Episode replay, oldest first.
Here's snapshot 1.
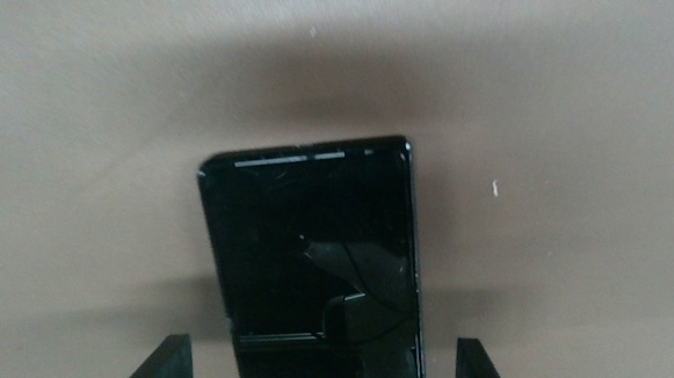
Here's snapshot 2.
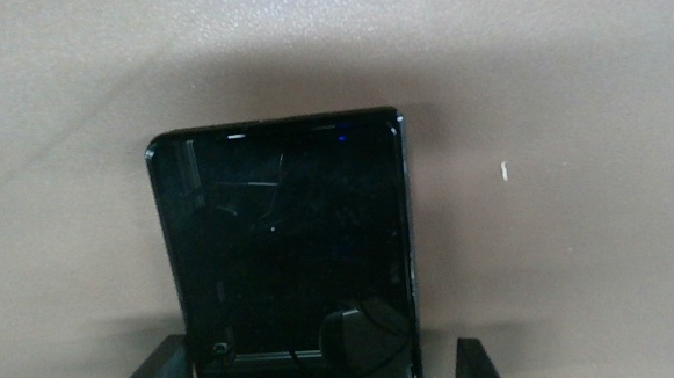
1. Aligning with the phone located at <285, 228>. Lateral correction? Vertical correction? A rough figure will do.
Left by 1 cm; up by 5 cm
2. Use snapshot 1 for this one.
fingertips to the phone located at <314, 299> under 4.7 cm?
Yes
